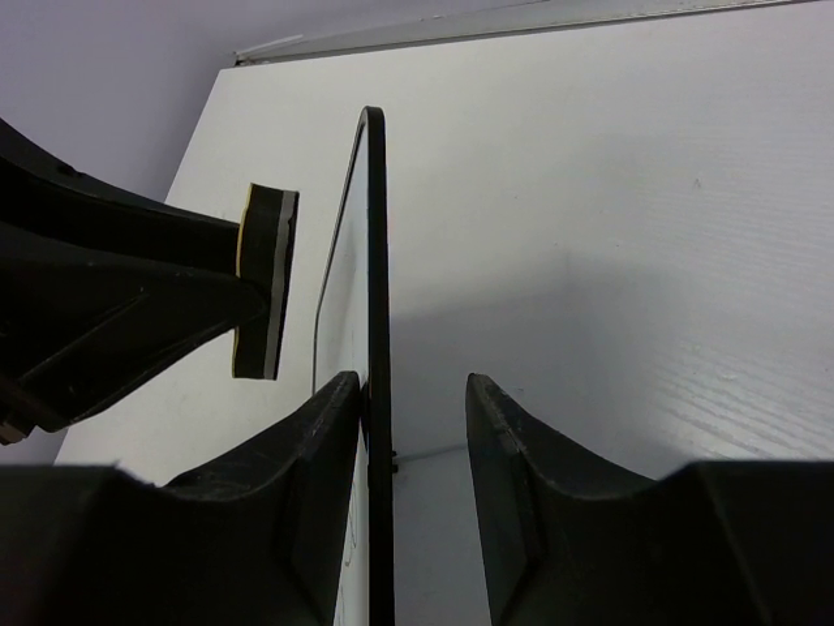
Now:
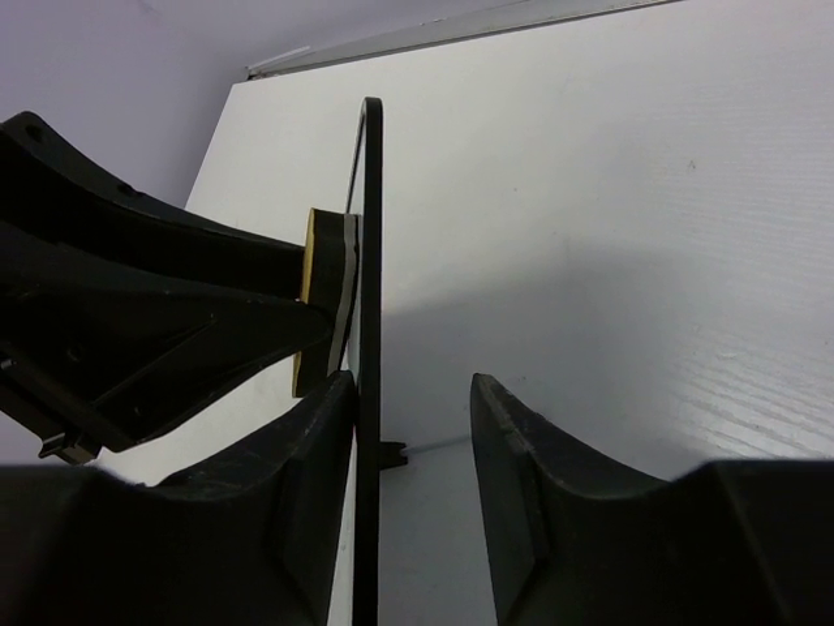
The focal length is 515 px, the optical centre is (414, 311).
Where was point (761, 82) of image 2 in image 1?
[768, 104]
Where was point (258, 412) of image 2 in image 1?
[243, 411]
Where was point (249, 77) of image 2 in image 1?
[237, 63]
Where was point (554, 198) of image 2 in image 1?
[555, 209]
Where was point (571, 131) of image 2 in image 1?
[574, 140]
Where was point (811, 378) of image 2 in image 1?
[811, 404]
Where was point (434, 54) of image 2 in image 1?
[434, 52]
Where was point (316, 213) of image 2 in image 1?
moved
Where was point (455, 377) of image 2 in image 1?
[450, 385]
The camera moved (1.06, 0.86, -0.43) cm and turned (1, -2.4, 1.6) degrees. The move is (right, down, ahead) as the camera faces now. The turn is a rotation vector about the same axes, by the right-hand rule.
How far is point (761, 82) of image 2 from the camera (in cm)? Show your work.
Match in image 1: (768, 104)
Lens distortion: small
With the camera's turn undone = (768, 104) rotated by (-1, 2.4, -1.6) degrees = (792, 98)
Shift in x = 792 - 761 = 31 px
Pixels from centre = 792 - 414 = 378 px
Depth = (focal length · move right - pixels from centre · move ahead) / shift = (515 · 1.06 - 378 · (-0.43)) / 31 = (545.9 - (-162.54)) / 31 = 708.44 / 31 = 22.9 cm
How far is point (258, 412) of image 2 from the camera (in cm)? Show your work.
Match in image 1: (243, 411)
Lens distortion: small
With the camera's turn undone = (243, 411) rotated by (-1, 2.4, -1.6) degrees = (269, 423)
Shift in x = 269 - 258 = 11 px
Pixels from centre = 269 - 414 = -145 px
Depth = (focal length · move right - pixels from centre · move ahead) / shift = (515 · 1.06 - (-145) · (-0.43)) / 11 = (545.9 - 62.35) / 11 = 483.55 / 11 = 44.0 cm
